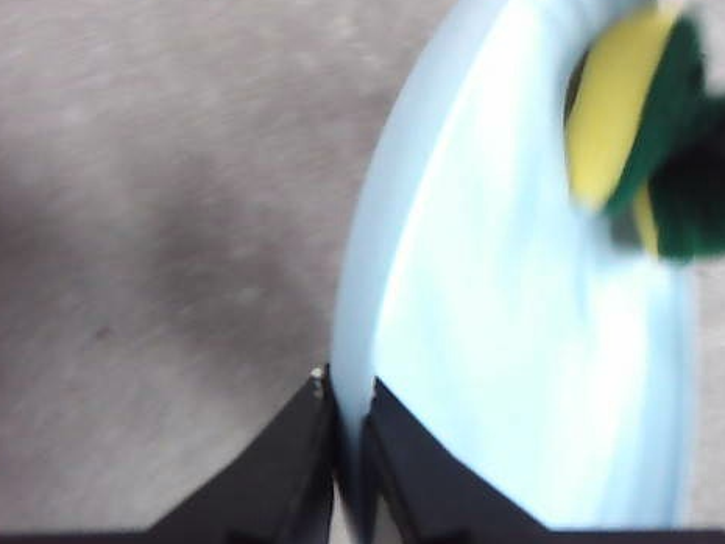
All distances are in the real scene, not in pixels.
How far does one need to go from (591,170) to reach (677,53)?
36mm

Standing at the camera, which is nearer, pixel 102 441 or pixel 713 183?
pixel 713 183

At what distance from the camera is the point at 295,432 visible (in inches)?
4.09

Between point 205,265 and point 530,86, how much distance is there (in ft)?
0.63

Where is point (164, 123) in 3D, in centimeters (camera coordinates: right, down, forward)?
(-9.6, -7.2, 33.9)

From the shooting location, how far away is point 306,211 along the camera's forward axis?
350mm

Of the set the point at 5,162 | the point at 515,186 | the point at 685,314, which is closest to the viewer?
the point at 515,186

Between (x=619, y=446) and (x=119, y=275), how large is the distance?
0.21 meters

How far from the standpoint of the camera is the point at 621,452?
239 millimetres

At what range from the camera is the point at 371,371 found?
4.43 inches

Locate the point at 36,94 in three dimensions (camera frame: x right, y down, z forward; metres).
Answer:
(-0.149, -0.082, 0.320)

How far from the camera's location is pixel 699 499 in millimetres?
384

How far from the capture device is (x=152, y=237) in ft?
1.03

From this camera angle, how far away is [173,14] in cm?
36.5

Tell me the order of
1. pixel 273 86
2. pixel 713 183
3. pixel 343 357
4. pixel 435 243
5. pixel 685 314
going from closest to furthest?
pixel 343 357 < pixel 435 243 < pixel 713 183 < pixel 685 314 < pixel 273 86

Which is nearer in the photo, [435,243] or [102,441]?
[435,243]

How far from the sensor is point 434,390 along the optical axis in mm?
156

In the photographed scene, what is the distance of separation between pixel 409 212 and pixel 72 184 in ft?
0.80

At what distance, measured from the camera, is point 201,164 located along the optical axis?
1.109 ft

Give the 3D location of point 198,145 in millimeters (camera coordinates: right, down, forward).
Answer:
(-80, -62, 341)

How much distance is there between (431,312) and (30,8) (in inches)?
11.27

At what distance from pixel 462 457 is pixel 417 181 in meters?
0.08

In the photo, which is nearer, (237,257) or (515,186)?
(515,186)
